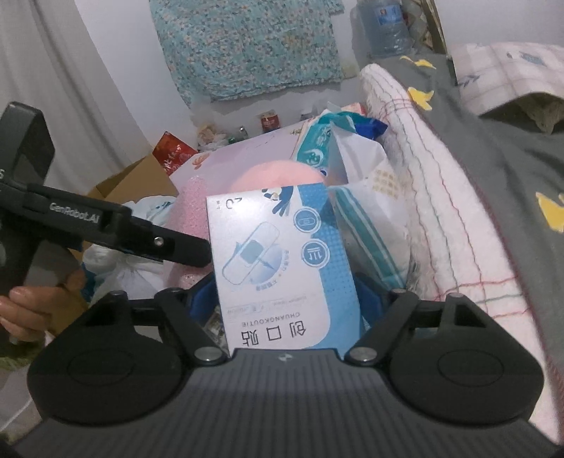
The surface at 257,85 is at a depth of 162.9 centimeters.
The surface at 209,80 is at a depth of 163.1 centimeters.
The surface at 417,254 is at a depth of 14.3 centimeters.
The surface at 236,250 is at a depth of 12.5 centimeters.
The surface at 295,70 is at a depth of 152.6 centimeters.
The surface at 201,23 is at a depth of 135.4 centimeters.
